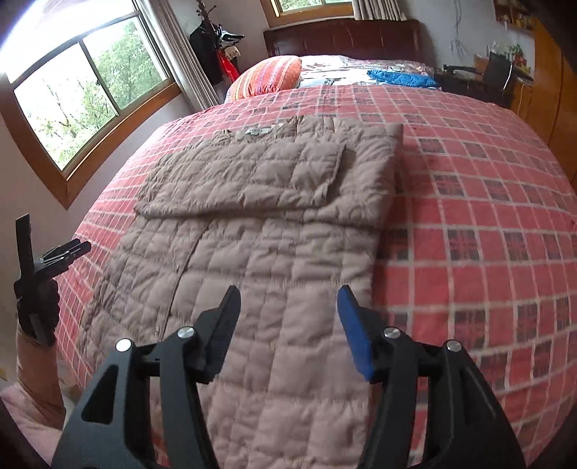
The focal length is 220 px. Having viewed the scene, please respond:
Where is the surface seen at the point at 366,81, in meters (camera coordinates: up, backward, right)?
(1.157, -1.287, 0.573)

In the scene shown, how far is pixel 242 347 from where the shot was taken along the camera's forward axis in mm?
209

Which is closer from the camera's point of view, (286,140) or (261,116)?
(286,140)

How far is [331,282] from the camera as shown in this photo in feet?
0.76

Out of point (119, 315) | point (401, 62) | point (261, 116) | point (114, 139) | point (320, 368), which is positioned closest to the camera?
point (320, 368)

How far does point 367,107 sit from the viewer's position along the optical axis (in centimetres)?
45.3

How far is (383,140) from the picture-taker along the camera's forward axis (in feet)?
0.94

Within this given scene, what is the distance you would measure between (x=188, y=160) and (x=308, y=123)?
0.27 meters

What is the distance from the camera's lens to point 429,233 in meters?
0.24

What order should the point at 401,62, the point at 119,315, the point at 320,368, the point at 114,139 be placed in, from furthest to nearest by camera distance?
1. the point at 401,62
2. the point at 114,139
3. the point at 119,315
4. the point at 320,368

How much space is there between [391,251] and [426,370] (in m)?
0.19

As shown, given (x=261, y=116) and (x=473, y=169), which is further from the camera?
(x=261, y=116)

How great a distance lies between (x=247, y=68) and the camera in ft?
7.15

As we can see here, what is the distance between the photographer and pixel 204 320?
86 millimetres

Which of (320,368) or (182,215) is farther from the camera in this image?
(182,215)

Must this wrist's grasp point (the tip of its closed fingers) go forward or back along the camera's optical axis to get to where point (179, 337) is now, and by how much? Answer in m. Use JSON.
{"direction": "back", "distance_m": 0.057}

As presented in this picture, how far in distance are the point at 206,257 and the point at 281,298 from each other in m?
0.12

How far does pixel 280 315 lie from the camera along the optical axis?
22.5 cm

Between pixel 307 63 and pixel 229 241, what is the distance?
2.30m

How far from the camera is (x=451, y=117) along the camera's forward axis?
1.219ft

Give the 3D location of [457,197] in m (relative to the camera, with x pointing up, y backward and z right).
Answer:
(0.058, -0.257, 0.250)

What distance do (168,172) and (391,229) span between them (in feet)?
1.47

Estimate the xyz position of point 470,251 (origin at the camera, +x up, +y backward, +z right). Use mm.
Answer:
(-19, -206, 224)

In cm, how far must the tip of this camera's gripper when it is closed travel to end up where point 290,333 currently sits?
10.3

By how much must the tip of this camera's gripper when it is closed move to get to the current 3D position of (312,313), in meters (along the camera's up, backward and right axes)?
(-0.042, -0.088, 0.022)

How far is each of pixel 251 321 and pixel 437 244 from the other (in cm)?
23.6

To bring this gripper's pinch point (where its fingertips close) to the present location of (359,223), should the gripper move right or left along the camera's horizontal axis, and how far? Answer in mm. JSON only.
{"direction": "right", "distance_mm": 78}
